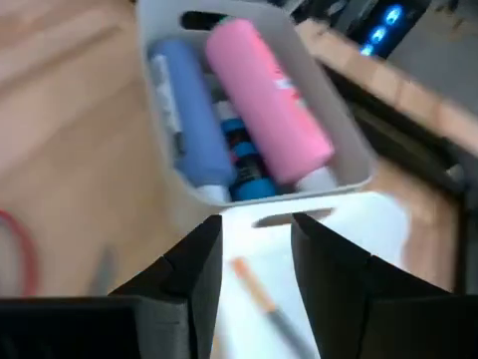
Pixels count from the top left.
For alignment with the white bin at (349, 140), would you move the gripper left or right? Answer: Right
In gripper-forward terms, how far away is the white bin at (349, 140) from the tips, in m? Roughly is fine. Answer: Approximately 0.14 m
